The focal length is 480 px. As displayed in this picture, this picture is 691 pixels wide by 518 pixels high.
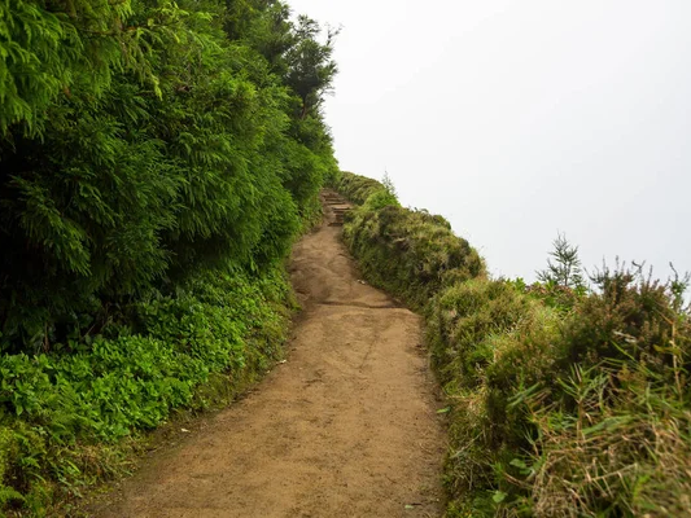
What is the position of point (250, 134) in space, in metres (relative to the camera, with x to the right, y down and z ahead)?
(-1.35, -1.78, 6.84)

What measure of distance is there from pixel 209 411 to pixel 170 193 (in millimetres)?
2934

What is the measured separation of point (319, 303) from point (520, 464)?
9632mm

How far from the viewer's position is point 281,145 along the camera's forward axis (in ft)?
33.5

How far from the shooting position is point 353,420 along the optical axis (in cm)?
612

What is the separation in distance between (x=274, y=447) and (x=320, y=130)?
1404cm

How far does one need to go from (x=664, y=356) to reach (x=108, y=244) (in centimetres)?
458

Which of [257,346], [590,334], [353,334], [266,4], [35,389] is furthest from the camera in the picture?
[266,4]

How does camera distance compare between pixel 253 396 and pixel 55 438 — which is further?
pixel 253 396

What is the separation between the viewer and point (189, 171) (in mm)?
5550

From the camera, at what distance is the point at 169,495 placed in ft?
13.7

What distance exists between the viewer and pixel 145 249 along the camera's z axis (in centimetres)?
483

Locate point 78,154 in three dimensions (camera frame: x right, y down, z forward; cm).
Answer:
(-242, -94, 429)

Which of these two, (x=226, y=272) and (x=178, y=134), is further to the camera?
(x=226, y=272)

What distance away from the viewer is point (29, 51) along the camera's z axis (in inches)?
111

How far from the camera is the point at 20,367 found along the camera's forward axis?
13.4 feet

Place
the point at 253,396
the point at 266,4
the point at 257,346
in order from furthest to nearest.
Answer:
the point at 266,4 → the point at 257,346 → the point at 253,396

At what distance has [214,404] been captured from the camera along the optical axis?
636cm

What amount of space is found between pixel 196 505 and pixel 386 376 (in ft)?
14.6

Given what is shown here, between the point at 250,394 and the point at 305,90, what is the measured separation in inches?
524

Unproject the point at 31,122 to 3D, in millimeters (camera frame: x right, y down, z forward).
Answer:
(-2042, -890, 3070)

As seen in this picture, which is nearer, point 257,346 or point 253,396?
point 253,396

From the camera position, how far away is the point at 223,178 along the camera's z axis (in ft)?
19.6
